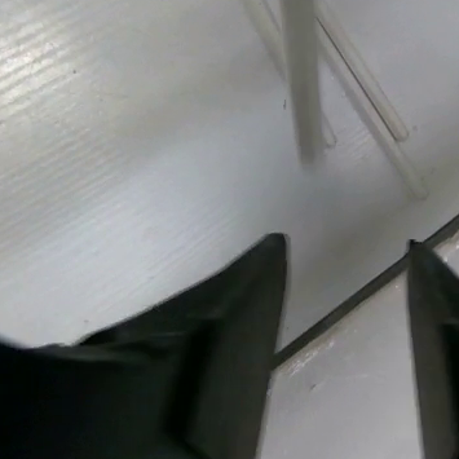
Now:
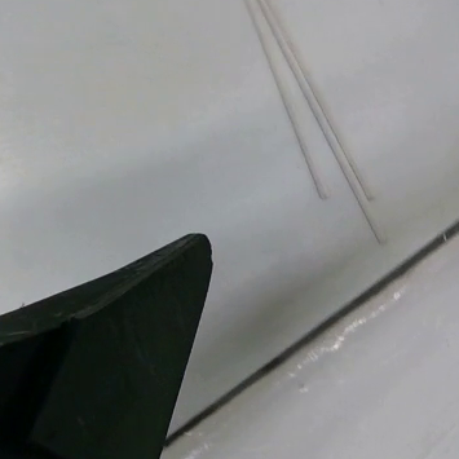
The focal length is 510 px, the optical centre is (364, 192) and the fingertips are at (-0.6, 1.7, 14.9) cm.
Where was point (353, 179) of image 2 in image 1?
[371, 113]
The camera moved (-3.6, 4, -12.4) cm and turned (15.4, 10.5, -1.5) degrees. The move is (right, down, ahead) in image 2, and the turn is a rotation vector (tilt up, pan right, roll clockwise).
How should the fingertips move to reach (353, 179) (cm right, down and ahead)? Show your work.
Same point in image 1: (371, 113)
Lens distortion: small
Corrected for the turn = (371, 113) rotated by (-15.4, -10.5, 1.5) degrees = (277, 250)
Disparity in x = 277 − 353 = -76 px
Pixels from centre = 277 − 364 = -87 px
Depth = (focal length × move right − pixels from centre × move ahead) ÷ disparity = (510 × (-3.6) − (-87) × (-12.4)) ÷ (-76) = (-1836 − 1078.8) ÷ (-76) = -2914.8 ÷ (-76) = 38.4 cm
Right of the camera = (x − centre x) × depth ÷ focal length = (353 − 364) × 38.4 ÷ 510 = -0.8 cm
Down from the camera = (y − centre y) × depth ÷ focal length = (179 − 192) × 38.4 ÷ 510 = -1.0 cm
From the fingertips = (right, down, depth) − fingertips = (-0.8, -1.0, 38.4) − (-0.6, 1.7, 14.9) = (-0.2, -2.7, 23.5) cm
Is that point where the fingertips would close? no
